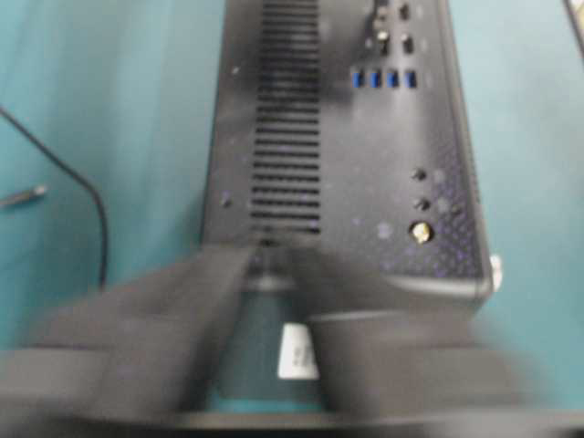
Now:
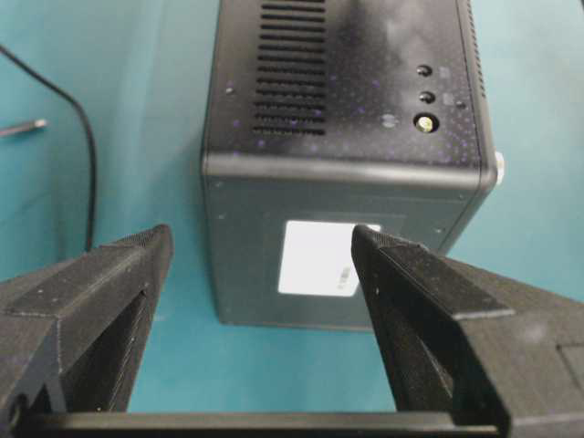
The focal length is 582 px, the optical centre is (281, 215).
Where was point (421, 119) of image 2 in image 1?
[415, 229]
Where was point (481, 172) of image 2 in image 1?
[477, 283]
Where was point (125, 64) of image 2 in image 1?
[124, 126]
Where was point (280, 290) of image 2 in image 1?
[280, 375]
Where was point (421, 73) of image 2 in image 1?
[415, 177]
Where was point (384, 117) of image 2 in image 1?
[379, 227]
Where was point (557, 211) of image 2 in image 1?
[557, 271]
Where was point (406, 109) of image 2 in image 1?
[401, 217]
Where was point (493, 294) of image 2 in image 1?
on the gripper
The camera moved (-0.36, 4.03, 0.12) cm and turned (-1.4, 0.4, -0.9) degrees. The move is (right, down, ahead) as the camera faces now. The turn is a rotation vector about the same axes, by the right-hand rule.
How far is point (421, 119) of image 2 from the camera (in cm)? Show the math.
Same point in image 1: (415, 229)
Lens distortion: small
Without the rotation = (415, 229) rotated by (1.4, -0.4, 0.9) degrees = (411, 217)
Disparity in y = 217 − 119 = 98 px
Pixels from centre = 217 − 215 = 2 px
Depth = (focal length × move down − pixels from centre × move ahead) ÷ disparity = (582 × 4.03 − 2 × 0.12) ÷ 98 = (2345.46 − 0.24) ÷ 98 = 2345.22 ÷ 98 = 23.9 cm
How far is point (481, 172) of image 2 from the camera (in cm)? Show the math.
Same point in image 1: (477, 283)
Lens distortion: small
Without the rotation = (477, 283) rotated by (1.4, -0.4, 0.9) degrees = (471, 272)
Disparity in y = 272 − 172 = 100 px
Pixels from centre = 272 − 215 = 57 px
Depth = (focal length × move down − pixels from centre × move ahead) ÷ disparity = (582 × 4.03 − 57 × 0.12) ÷ 100 = (2345.46 − 6.84) ÷ 100 = 2338.62 ÷ 100 = 23.4 cm
